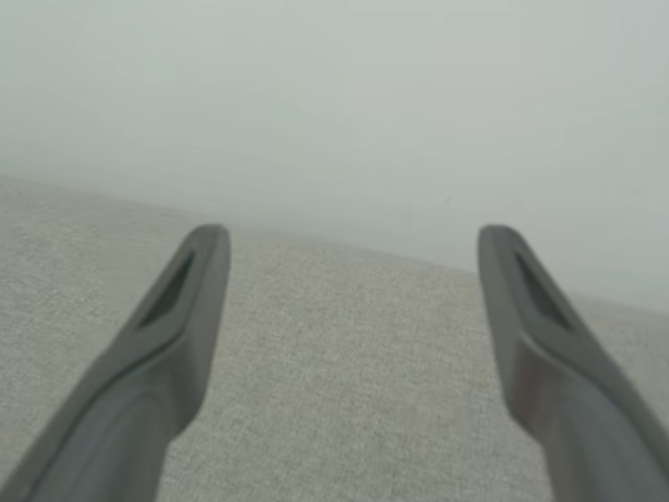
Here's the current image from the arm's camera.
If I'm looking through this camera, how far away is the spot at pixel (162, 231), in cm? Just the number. 49.5
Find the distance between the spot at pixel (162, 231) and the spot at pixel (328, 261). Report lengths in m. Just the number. 0.136
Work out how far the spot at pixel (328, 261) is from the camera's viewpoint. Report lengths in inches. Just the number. 18.3
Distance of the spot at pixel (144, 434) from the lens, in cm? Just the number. 7.6
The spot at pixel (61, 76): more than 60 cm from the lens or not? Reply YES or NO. YES.
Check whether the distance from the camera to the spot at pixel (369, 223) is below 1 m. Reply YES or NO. YES.
